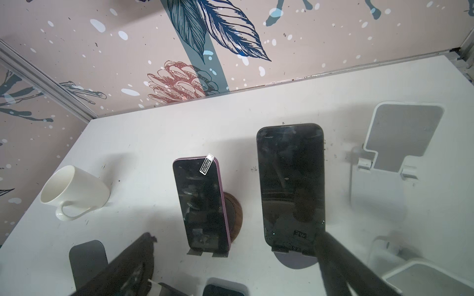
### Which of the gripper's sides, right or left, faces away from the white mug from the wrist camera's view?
right

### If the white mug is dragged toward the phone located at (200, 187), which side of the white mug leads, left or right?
right

